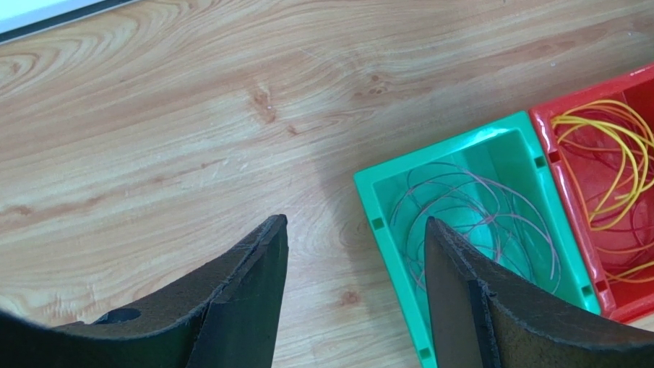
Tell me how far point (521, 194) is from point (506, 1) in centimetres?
16.2

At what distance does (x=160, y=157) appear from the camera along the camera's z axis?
1.262ft

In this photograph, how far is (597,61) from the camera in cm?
36.5

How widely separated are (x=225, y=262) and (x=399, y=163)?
20.6 centimetres

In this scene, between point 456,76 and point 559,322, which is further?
point 456,76

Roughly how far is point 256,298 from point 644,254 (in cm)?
37.6

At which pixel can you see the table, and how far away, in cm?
(160, 123), 38.4 cm

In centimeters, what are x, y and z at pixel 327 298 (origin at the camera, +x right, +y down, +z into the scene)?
(0.1, 9.2, 38.1)

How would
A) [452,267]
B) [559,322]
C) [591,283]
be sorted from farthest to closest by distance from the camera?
[591,283] > [452,267] > [559,322]

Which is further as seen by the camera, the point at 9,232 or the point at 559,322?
the point at 9,232

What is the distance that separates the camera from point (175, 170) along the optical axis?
384mm

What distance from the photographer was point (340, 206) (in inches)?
14.90

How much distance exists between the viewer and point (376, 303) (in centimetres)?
37.9

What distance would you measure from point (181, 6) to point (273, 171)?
0.15 meters

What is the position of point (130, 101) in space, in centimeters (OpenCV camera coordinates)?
(-15.7, -6.6, 38.5)

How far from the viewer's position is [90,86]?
15.20 inches

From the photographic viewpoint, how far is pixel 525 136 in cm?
29.1

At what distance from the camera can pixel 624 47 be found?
1.194 ft
